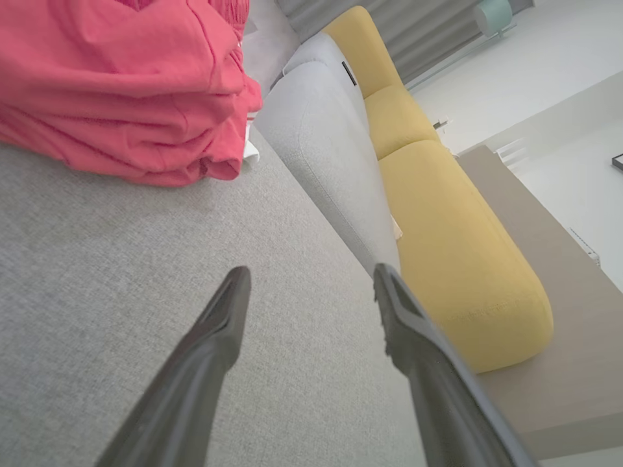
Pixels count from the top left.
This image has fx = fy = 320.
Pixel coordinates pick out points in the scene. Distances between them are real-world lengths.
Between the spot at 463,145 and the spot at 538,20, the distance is 72.6 inches.
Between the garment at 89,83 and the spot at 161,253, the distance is 3.8 inches.
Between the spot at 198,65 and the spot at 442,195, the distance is 47.8 inches.
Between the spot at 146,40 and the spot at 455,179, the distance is 52.4 inches.
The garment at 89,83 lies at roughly 4.8 inches from the camera.
